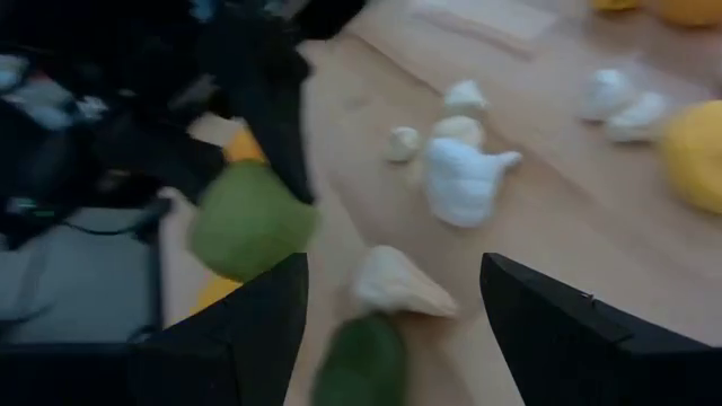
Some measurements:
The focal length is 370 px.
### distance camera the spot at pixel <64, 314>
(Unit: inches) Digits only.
16.2

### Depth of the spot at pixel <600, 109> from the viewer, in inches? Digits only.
9.7

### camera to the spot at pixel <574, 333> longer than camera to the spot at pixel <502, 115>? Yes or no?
no

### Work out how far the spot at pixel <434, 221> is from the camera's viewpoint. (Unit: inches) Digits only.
10.7

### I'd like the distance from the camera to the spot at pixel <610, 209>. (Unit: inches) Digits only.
8.7

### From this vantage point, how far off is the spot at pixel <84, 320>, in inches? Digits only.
15.3

